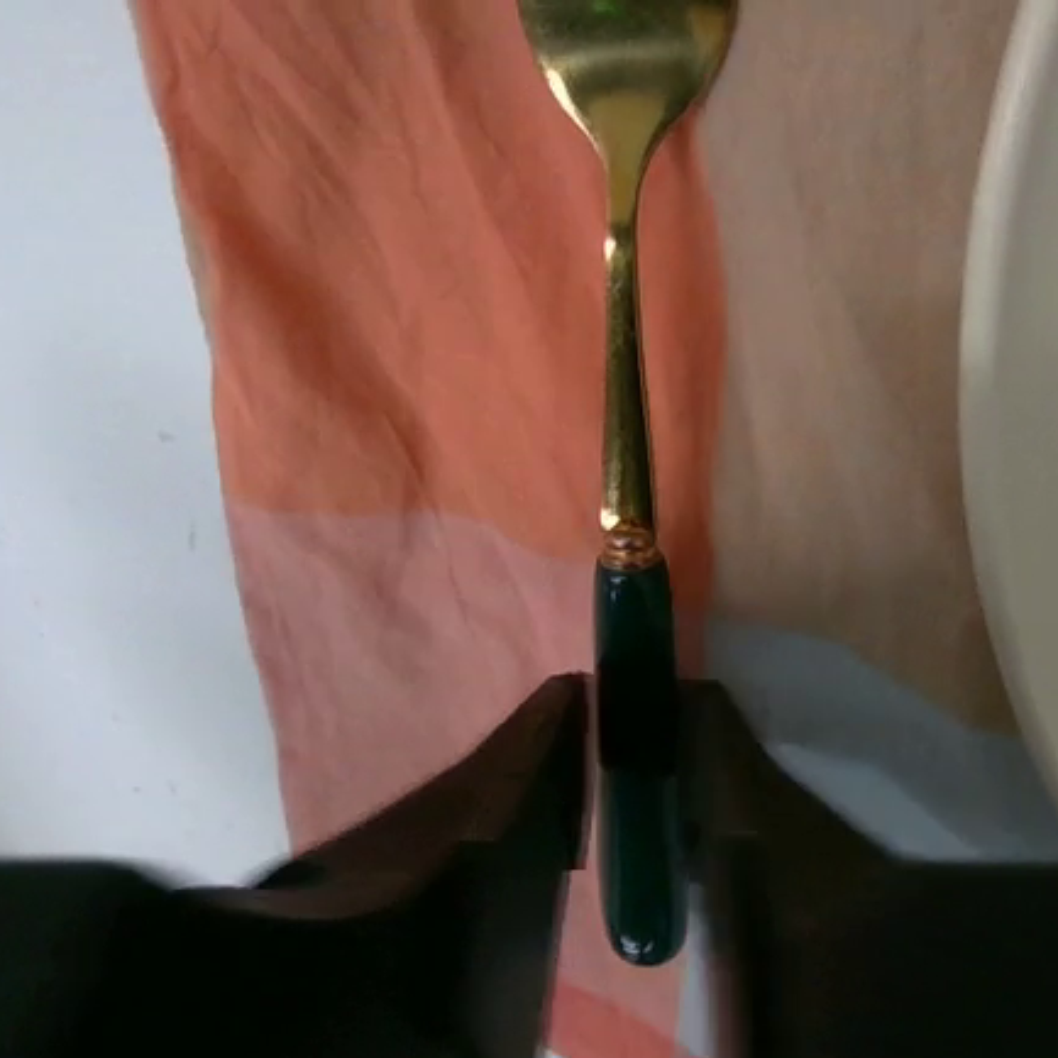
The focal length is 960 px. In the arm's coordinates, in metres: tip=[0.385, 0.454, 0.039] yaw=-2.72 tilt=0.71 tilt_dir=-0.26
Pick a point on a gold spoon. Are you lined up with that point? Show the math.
Gold spoon: at (626, 62)
Where the gripper would land, going straight down: (634, 702)
Offset right in the image ~ 0.002 m
Offset up in the image ~ 0.088 m
Image right, in the arm's axes = (cos(yaw), sin(yaw)) = (cos(-2.72), sin(-2.72)) = (-0.912, -0.409)
Image up, in the arm's axes = (-sin(yaw), cos(yaw)) = (0.409, -0.912)
Move = offset right * image right + offset up * image up = 0.002 * (-0.912, -0.409) + 0.088 * (0.409, -0.912) = (0.034, -0.081) m
New position = tip + move = (0.385, 0.454) + (0.034, -0.081) = (0.419, 0.373) m
Length of the move = sqrt(0.034**2 + (-0.081)**2) = 0.088 m
Lined up (within 0.02 m)? 0.088 >= 0.02, so no
